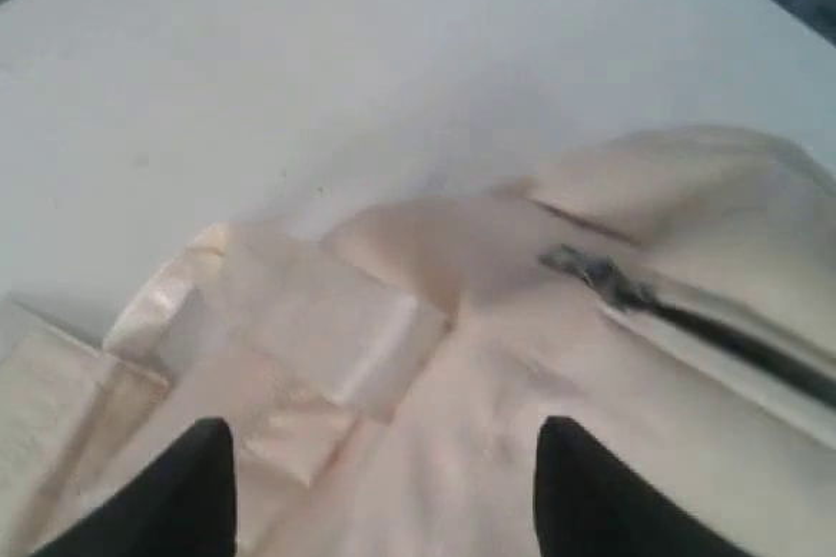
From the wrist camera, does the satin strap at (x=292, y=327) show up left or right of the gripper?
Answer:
My answer: left.
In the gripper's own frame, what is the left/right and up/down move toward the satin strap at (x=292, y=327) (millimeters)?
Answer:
It's 33 mm to the left and 39 mm down in the gripper's frame.
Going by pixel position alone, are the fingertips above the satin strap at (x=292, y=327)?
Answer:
No.
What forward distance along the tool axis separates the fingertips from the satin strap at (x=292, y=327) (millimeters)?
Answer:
Estimated 144 mm.
